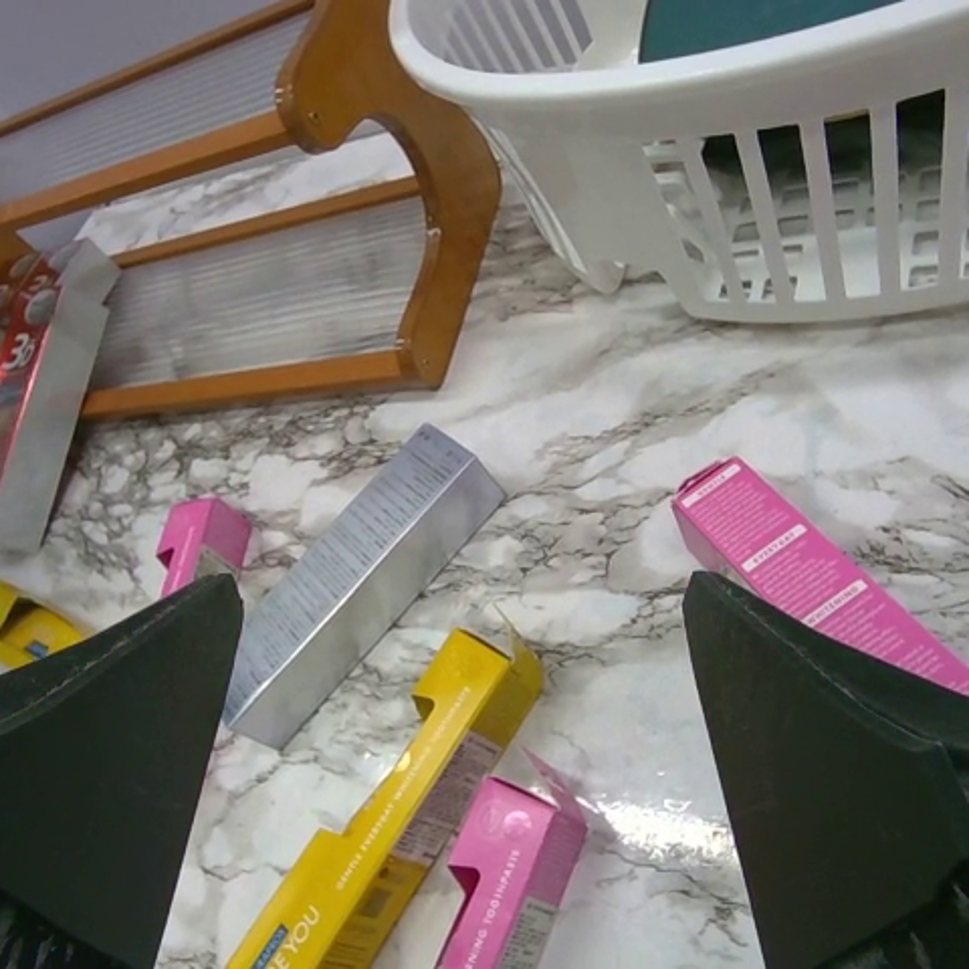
**Find: distance between gripper tips and the long pink carton near column 513, row 858. Measure in m.**
0.164

